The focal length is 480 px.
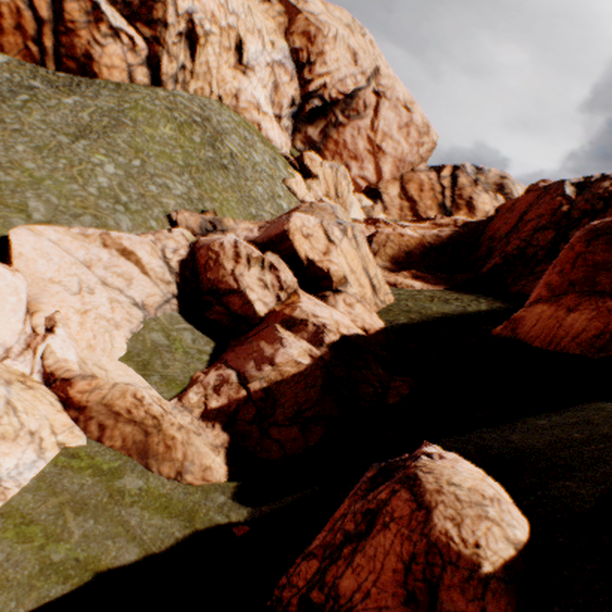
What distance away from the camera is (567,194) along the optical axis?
137 ft

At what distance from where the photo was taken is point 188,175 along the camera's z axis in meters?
37.6

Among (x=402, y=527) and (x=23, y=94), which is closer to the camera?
(x=402, y=527)

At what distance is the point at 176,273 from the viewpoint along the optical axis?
1044 inches

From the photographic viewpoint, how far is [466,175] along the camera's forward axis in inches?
2913

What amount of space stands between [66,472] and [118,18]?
1658 inches

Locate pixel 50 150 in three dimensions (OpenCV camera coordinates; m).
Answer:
(-16.54, -9.83, 30.63)

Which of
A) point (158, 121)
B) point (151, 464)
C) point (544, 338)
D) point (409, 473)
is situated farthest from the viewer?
point (158, 121)

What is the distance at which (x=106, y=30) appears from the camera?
41829 mm

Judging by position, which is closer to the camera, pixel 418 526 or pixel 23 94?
pixel 418 526

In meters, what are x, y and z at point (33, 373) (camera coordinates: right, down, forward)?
(-10.35, 2.61, 16.98)

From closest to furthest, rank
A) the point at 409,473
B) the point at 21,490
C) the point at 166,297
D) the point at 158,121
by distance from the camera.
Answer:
1. the point at 409,473
2. the point at 21,490
3. the point at 166,297
4. the point at 158,121

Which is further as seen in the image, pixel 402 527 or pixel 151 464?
pixel 151 464

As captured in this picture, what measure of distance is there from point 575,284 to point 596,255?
4.50 feet

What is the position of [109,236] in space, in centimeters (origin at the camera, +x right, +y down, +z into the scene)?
(-1042, -353, 2489)

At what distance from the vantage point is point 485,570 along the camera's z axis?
7.58 m

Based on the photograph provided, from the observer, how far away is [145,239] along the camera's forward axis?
1037 inches

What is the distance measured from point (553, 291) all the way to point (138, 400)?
760 inches

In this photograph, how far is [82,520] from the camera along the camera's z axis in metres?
13.4

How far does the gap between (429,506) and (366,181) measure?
6782cm

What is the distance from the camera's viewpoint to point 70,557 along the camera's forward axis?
40.2ft

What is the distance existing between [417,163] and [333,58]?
20.0 meters

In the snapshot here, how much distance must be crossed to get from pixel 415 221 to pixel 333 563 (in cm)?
4963
